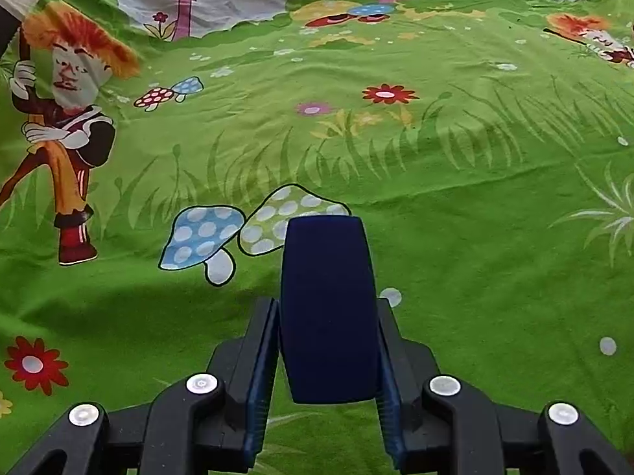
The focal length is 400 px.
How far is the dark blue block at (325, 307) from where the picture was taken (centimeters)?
approximately 9.3 cm
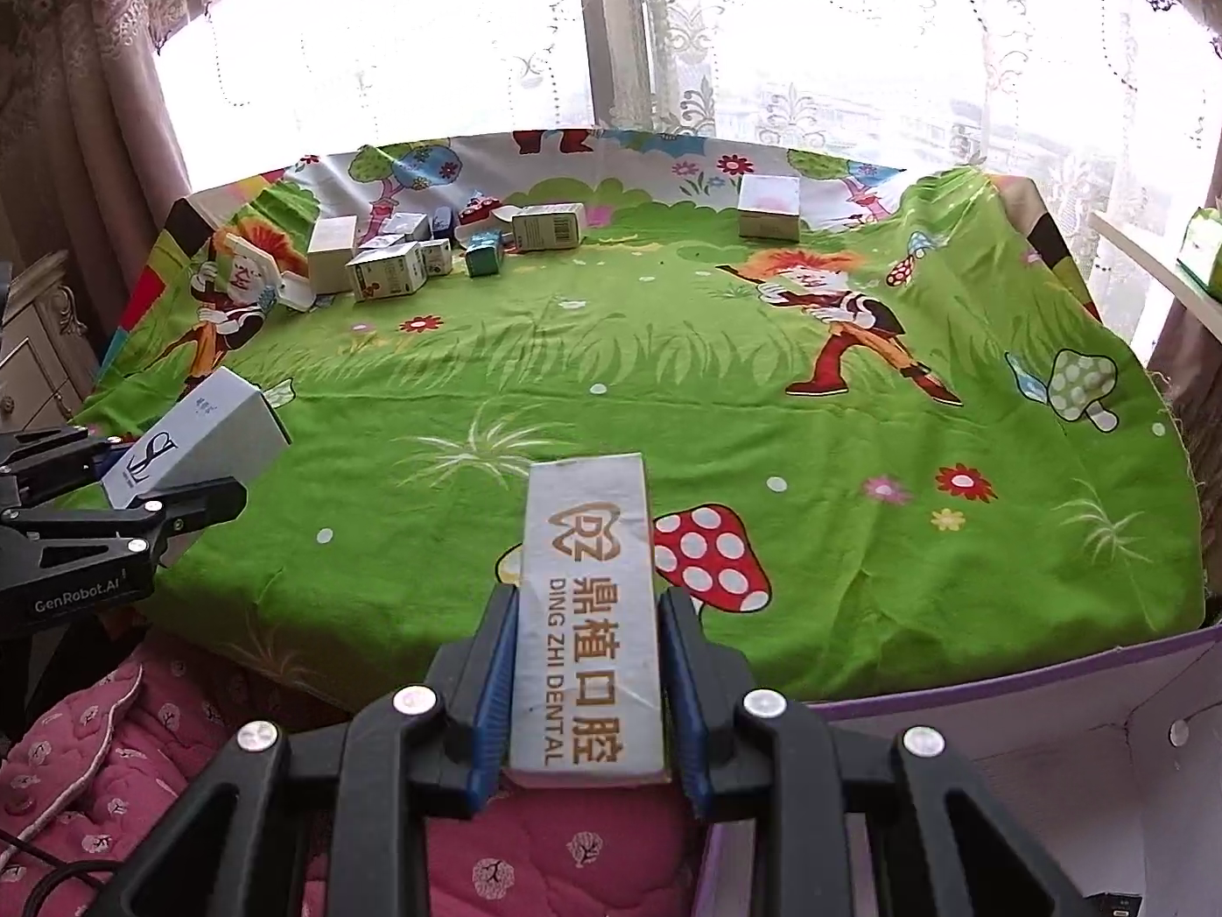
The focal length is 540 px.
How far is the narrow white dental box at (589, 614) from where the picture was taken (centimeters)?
approximately 10.7 cm
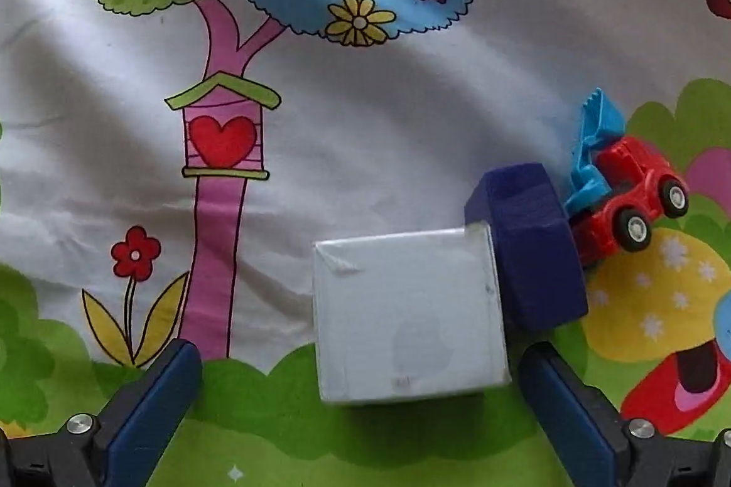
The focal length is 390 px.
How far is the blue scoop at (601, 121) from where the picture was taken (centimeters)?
approximately 11.5 cm
